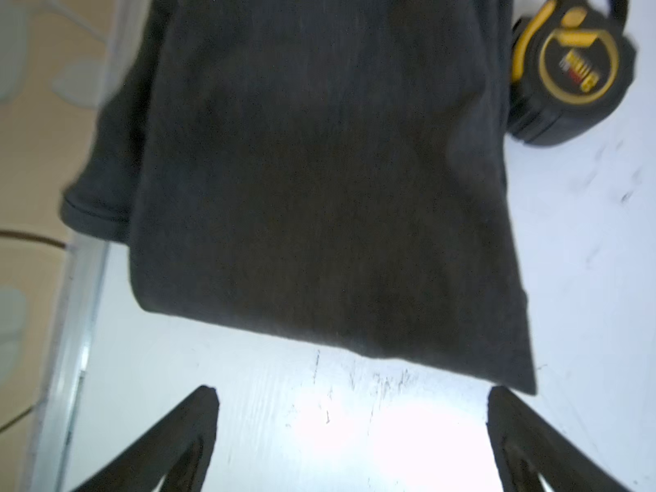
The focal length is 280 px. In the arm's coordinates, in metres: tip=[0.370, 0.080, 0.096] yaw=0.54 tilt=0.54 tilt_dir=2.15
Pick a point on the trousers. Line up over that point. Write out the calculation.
Trousers: at (322, 192)
Where the gripper would land: (353, 340)
Error right in the image ≈ -0.015 m
Error up in the image ≈ 0.079 m
Image right, in the arm's axes = (cos(yaw), sin(yaw)) = (cos(0.54), sin(0.54)) = (0.858, 0.514)
Image up, in the arm's axes = (-sin(yaw), cos(yaw)) = (-0.514, 0.858)
Move = error right × image right + error up × image up = -0.015 × (0.858, 0.514) + 0.079 × (-0.514, 0.858) = (-0.053, 0.060) m
Target = tip + move = (0.370, 0.080) + (-0.053, 0.060) = (0.317, 0.140) m
Distance to move = √((-0.053)² + 0.060²) = 0.080 m
Lined up to begin with (within 0.02 m)? 0.080 ≥ 0.02, so no
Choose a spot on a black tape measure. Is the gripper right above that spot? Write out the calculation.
Black tape measure: at (573, 68)
Where the gripper would land: (353, 340)
Error right in the image ≈ 0.111 m
Error up in the image ≈ 0.136 m
Image right, in the arm's axes = (cos(yaw), sin(yaw)) = (cos(0.54), sin(0.54)) = (0.858, 0.514)
Image up, in the arm's axes = (-sin(yaw), cos(yaw)) = (-0.514, 0.858)
Move = error right × image right + error up × image up = 0.111 × (0.858, 0.514) + 0.136 × (-0.514, 0.858) = (0.025, 0.174) m
Target = tip + move = (0.370, 0.080) + (0.025, 0.174) = (0.395, 0.254) m
Distance to move = √(0.025² + 0.174²) = 0.176 m
Lined up (within 0.02 m)? 0.176 ≥ 0.02, so no
